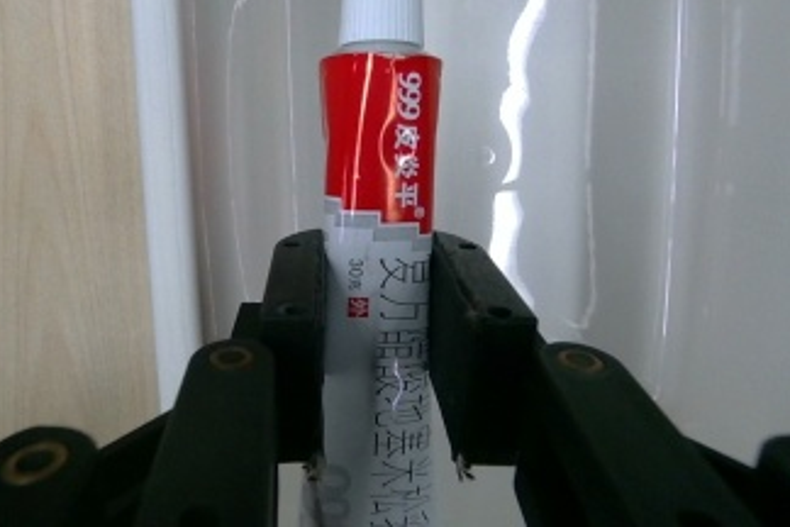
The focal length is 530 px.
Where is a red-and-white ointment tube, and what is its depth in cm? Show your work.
Position in the image: (369, 489)
Endpoints: (326, 233), (430, 235)
Size in pixels = sqrt((430 - 326)^2 + (235 - 233)^2) = 104 px
Physical size ≈ 1.8 cm
Distance = focal length * physical size / size in pixels = 530 * 1.8 / 104 = 9.2 cm
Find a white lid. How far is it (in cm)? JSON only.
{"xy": [381, 23], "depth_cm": 8.9}
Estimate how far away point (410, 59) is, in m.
0.09
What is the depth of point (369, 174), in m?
0.09
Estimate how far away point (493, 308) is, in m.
0.08
